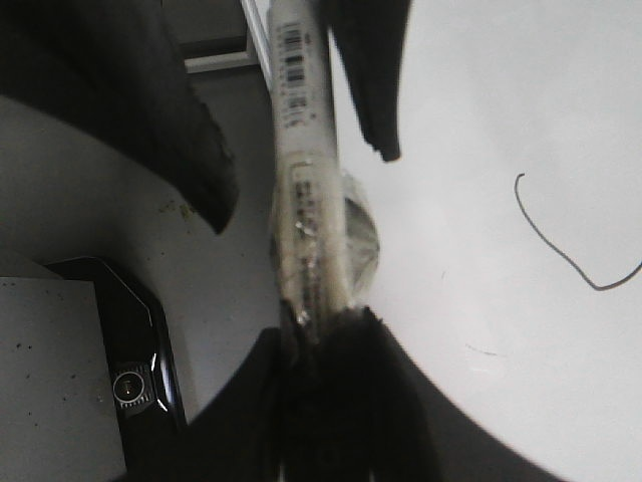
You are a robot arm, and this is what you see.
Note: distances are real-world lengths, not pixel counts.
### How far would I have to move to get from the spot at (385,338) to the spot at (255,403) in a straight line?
~3.1 cm

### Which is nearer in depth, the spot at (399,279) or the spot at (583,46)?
The spot at (583,46)

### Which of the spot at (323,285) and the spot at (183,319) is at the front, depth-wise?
The spot at (323,285)

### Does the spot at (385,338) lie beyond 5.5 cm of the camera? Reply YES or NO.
YES

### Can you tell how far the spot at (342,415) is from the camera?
~7.7 cm

